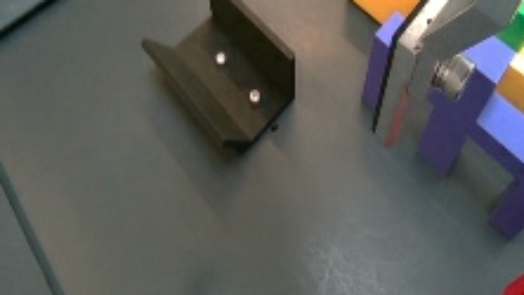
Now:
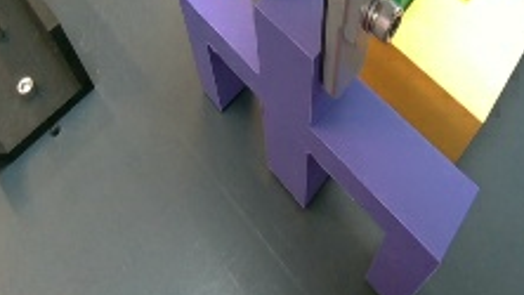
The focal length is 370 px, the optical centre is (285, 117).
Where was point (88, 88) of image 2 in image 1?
[291, 99]
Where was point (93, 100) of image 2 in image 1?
[295, 107]
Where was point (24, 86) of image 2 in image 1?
[254, 96]
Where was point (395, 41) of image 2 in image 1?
[517, 68]
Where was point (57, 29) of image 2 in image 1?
[294, 59]
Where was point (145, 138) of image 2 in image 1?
[337, 132]
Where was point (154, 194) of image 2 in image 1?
[351, 168]
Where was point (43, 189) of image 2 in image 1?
[276, 165]
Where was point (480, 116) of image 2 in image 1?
out of view
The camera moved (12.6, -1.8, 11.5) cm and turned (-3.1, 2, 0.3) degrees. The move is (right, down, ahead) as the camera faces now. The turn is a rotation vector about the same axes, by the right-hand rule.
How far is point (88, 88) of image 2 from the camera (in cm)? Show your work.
In image 1: (291, 99)
Lens distortion: small, but non-square pixels can throw off triangulation
Estimated depth ≈ 24.3 cm
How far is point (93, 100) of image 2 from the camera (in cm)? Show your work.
In image 1: (295, 107)
Lens distortion: small
With the camera's turn undone = (295, 107) rotated by (3.1, -2, -0.3) degrees = (282, 87)
Parallax in x = 282 − 93 = 189 px
Pixels from centre = 282 − 285 = -3 px
Depth = (focal length × move right − pixels from centre × move ahead) / parallax = (370 × 12.6 − (-3) × 11.5) / 189 = (4662 − (-34.5)) / 189 = 4696.5 / 189 = 24.8 cm
